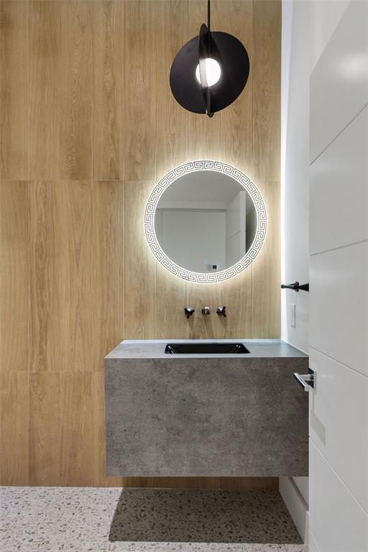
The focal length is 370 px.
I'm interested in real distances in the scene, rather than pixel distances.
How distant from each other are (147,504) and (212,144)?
2190mm

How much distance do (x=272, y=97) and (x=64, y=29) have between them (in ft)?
4.53

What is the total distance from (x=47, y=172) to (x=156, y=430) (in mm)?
1673

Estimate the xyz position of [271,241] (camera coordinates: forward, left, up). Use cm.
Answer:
(231, -55, 22)

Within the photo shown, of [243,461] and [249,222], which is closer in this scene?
[243,461]

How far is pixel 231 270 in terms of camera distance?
2293mm

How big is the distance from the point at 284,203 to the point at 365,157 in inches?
56.9

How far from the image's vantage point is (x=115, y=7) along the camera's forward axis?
231 cm

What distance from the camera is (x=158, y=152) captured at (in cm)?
231

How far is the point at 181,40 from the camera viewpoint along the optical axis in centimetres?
231

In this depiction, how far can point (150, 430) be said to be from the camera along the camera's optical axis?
1751mm

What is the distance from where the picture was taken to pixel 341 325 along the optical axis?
3.24ft

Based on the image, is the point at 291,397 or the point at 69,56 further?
the point at 69,56

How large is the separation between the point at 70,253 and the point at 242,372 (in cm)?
129

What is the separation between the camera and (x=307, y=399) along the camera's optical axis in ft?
5.67

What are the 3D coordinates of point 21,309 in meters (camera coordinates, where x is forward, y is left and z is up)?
(2.31, 1.02, -0.21)

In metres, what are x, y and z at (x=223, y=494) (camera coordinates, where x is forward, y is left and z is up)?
(2.22, -0.24, -1.32)

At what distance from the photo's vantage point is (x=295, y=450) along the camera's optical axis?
173 centimetres

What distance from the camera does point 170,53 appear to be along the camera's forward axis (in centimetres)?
231

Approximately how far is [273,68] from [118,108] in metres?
1.00

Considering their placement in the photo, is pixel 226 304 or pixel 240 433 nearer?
pixel 240 433
